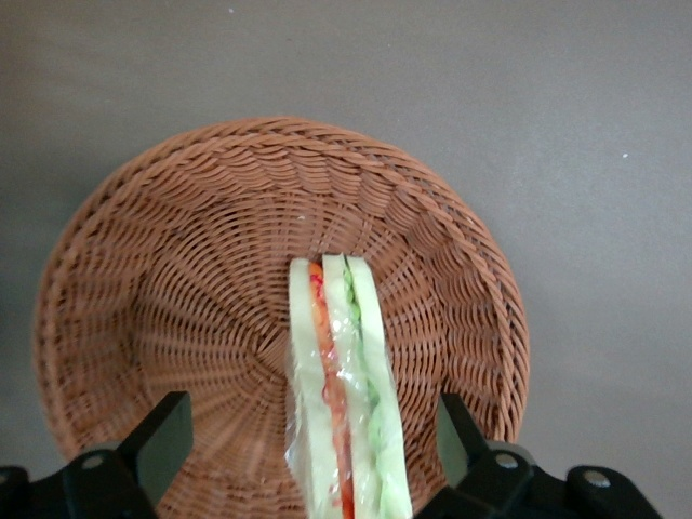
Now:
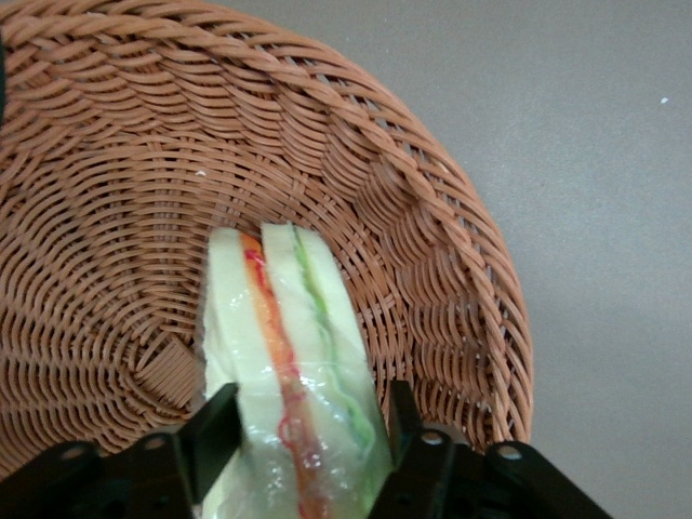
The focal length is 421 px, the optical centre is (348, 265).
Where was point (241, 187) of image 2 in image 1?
[329, 227]
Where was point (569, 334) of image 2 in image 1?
[559, 322]
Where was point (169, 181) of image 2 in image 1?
[279, 224]
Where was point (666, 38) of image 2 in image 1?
[624, 112]
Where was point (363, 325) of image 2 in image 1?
[413, 319]
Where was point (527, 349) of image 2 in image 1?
[524, 333]
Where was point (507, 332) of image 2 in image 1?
[512, 322]
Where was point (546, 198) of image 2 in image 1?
[541, 226]
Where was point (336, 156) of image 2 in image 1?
[396, 208]
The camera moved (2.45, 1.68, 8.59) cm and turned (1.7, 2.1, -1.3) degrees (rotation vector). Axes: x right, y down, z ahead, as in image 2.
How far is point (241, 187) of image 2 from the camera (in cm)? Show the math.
In image 1: (329, 227)
Lens distortion: small
Without the rotation = (329, 227) rotated by (-1.7, -2.1, 1.3) degrees = (314, 239)
Parallax in x = 314 - 241 = 73 px
Pixels from centre = 314 - 348 = -34 px
Depth = (focal length * move right - pixels from centre * move ahead) / parallax = (421 * 2.45 - (-34) * 8.59) / 73 = (1031.45 - (-292.06)) / 73 = 1323.51 / 73 = 18.1 cm
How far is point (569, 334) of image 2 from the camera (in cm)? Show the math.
In image 1: (559, 322)
Lens distortion: small
Without the rotation = (559, 322) rotated by (-1.7, -2.1, 1.3) degrees = (539, 338)
Parallax in x = 539 - 569 = -30 px
Pixels from centre = 539 - 348 = 191 px
Depth = (focal length * move right - pixels from centre * move ahead) / parallax = (421 * 2.45 - 191 * 8.59) / (-30) = (1031.45 - 1640.69) / (-30) = -609.24 / (-30) = 20.3 cm
